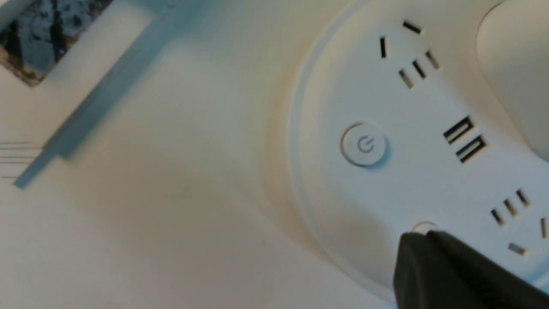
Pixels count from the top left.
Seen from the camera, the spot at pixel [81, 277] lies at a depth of 6.1 inches.
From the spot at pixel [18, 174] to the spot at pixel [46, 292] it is 1.9 inches.
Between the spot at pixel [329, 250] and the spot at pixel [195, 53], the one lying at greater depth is the spot at pixel [195, 53].
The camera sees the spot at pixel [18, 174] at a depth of 6.0 inches.
